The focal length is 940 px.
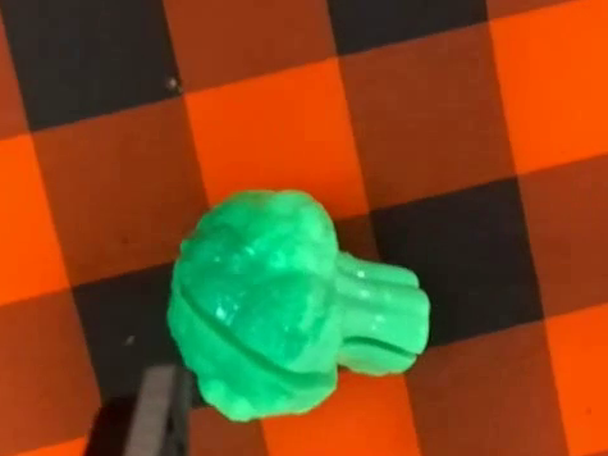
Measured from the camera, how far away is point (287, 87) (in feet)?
0.80

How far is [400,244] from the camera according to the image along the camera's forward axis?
0.25 metres

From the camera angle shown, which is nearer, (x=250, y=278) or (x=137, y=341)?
(x=250, y=278)

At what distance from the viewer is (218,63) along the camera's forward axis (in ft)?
0.80

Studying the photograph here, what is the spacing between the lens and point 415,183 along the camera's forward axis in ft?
0.82

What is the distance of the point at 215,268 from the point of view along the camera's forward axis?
21.1 cm

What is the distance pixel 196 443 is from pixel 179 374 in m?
0.11

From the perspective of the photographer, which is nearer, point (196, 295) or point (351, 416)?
point (196, 295)

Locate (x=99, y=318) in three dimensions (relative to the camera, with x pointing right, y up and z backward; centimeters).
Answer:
(-5.4, -2.4, -24.4)

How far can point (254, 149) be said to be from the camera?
0.24 meters

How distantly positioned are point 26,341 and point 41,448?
0.097ft

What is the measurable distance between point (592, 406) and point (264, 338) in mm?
105

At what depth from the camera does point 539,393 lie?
0.26 metres

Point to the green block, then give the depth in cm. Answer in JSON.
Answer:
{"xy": [264, 306], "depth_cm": 20.6}

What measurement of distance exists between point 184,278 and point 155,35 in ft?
0.22

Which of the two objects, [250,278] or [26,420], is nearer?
[250,278]

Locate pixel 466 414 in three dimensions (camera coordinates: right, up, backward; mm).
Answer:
(44, -51, -255)

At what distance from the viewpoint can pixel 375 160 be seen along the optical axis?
24.8cm
